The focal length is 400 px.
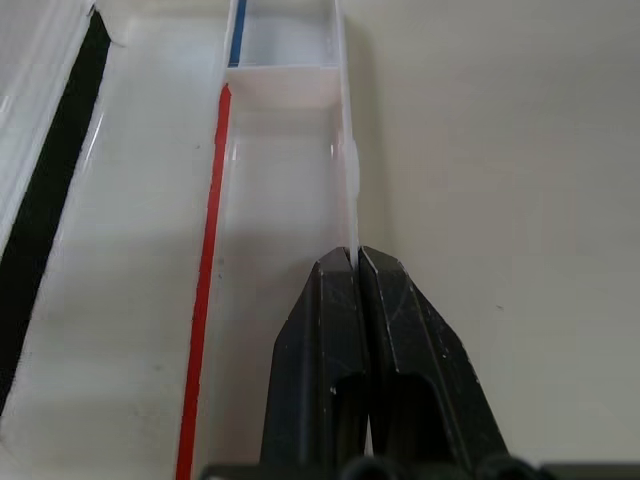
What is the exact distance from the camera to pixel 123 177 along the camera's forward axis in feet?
0.37

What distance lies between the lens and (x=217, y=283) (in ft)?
0.33

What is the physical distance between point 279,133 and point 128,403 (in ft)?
0.27

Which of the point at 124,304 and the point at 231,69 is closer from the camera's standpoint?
the point at 124,304

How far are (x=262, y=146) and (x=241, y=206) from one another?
21mm

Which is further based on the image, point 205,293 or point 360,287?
point 205,293

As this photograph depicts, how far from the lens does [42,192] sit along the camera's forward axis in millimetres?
107

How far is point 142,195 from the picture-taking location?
0.363ft

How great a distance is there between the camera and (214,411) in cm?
8.6

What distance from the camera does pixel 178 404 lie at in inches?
3.43

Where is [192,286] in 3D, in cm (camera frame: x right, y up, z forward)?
(-3.2, -1.2, 10.0)

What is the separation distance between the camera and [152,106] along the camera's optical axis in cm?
12.3

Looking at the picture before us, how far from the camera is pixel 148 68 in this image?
12.8 cm

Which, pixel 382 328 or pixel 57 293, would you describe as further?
pixel 57 293

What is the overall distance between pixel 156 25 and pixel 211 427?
0.425 feet

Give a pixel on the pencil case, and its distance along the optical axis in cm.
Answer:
[291, 180], 11.4 cm

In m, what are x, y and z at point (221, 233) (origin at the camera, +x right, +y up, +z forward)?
(-0.027, 0.002, 0.109)

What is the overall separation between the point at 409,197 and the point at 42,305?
10.2cm
